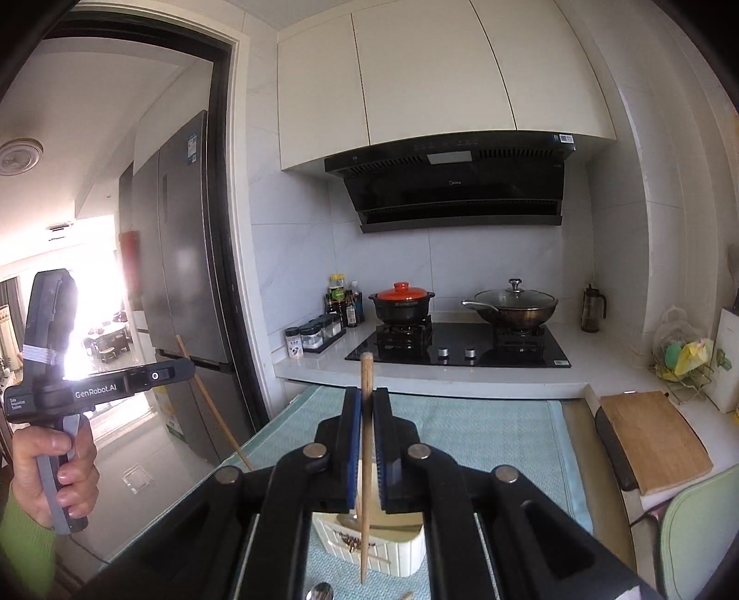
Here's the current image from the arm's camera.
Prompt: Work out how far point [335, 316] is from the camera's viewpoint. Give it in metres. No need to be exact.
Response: 1.2 meters.

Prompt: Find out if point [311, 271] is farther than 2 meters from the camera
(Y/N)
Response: N.

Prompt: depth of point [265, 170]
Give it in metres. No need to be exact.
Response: 0.9 meters.

